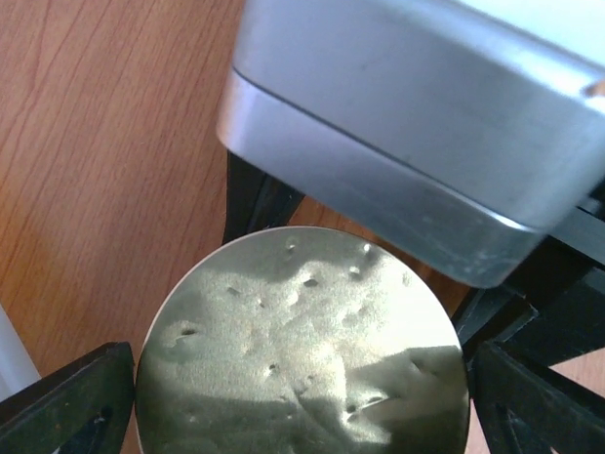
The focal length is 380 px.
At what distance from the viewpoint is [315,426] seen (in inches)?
3.58

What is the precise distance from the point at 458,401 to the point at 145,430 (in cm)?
7.6

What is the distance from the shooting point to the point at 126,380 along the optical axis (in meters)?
0.091

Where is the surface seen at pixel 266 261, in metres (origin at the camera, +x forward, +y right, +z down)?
(0.100, -0.009, 0.009)

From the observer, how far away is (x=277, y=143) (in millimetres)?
78

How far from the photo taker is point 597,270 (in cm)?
9.0

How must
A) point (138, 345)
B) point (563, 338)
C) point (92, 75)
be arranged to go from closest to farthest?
point (563, 338) → point (138, 345) → point (92, 75)

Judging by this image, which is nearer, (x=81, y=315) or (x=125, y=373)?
(x=125, y=373)

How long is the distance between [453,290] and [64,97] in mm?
201

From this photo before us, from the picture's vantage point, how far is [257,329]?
0.096 metres

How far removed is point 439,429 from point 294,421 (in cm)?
3.5

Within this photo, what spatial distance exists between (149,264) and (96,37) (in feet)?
0.393

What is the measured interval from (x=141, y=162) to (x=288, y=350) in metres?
0.124

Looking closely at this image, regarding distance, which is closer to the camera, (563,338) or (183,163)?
(563,338)

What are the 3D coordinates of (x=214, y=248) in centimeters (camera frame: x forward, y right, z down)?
(16.7, -3.9, 0.9)

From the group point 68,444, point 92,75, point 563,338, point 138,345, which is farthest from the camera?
point 92,75

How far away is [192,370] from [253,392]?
0.62 inches

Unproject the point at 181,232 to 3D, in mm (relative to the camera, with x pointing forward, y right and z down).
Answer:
(169, -54, 3)

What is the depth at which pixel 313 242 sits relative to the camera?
3.98 inches

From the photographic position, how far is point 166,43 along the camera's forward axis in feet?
0.617

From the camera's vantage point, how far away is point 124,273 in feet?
0.544

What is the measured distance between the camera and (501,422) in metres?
0.082
